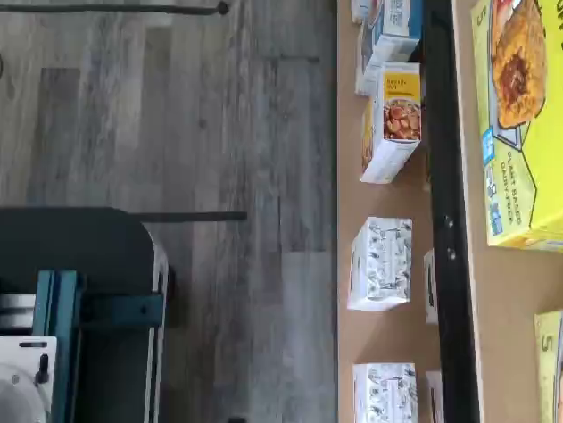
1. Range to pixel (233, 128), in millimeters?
978 mm
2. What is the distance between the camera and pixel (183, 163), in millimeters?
968 mm
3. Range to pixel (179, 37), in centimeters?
102.3 cm
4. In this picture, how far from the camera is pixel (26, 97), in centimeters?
100.7 cm
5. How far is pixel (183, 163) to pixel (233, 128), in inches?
4.4 in
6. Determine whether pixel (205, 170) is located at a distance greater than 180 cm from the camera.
No
